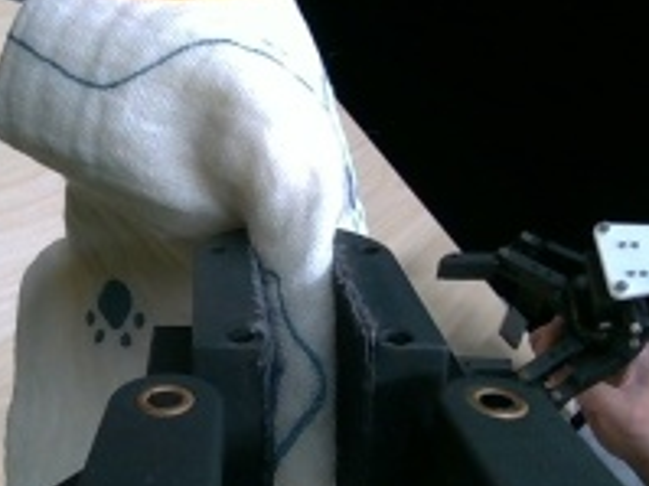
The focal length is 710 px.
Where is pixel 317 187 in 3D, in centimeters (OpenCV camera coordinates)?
(-0.1, -0.7, 9.6)

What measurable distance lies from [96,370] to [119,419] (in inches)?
3.08

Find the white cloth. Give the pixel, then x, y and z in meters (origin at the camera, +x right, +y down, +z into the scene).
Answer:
[187, 132], at (-0.019, -0.016, 0.098)

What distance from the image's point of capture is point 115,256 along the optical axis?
13.8 centimetres

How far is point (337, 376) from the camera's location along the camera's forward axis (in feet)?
0.304

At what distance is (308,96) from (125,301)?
0.195ft

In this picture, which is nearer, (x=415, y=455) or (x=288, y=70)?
(x=415, y=455)

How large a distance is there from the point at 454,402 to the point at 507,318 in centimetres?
58.9

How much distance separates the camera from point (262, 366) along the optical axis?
0.258 feet

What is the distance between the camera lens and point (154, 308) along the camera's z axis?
0.422 ft

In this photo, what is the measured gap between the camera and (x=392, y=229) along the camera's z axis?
0.607m

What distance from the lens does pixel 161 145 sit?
0.098 metres

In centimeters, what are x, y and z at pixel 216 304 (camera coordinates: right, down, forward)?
(-1.3, 0.8, 8.5)

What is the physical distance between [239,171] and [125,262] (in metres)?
0.050

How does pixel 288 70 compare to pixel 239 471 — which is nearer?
pixel 239 471

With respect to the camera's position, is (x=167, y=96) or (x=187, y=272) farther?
(x=187, y=272)

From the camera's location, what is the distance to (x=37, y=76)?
0.330 feet

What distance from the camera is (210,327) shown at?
8.0 cm
